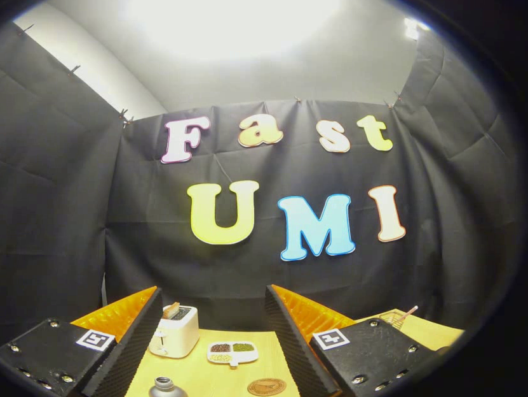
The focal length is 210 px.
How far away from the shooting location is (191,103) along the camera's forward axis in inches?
82.20

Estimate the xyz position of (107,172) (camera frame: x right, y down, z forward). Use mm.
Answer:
(-819, -175, 877)

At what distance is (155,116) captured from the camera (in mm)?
1085

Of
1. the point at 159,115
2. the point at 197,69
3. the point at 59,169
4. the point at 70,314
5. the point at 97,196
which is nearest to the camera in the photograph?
the point at 70,314

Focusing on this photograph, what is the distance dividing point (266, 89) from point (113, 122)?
159.3 centimetres

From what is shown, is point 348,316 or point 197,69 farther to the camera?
point 197,69

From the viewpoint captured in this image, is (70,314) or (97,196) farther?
(97,196)

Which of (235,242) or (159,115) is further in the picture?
(159,115)

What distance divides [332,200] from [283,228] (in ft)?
0.870

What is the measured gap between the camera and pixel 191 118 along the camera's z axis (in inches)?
42.15

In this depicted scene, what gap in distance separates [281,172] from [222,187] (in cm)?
28.0

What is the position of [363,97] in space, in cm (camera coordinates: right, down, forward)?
(122.7, -130.1, 192.6)

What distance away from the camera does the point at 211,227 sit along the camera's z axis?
82.7 centimetres

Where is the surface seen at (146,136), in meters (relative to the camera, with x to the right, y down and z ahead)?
(-0.663, -0.432, 1.022)

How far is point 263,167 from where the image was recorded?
3.117 feet

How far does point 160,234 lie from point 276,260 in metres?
0.512

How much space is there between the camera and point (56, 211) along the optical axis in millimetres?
530

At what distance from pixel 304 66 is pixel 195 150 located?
1625mm

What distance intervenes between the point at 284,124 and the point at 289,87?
124.7cm

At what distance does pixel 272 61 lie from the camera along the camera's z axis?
1.626 m

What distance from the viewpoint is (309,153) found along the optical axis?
99.1 centimetres

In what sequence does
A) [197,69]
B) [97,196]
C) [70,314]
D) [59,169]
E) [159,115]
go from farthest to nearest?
[197,69] > [159,115] > [97,196] > [59,169] > [70,314]

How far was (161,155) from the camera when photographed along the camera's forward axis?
0.968 m
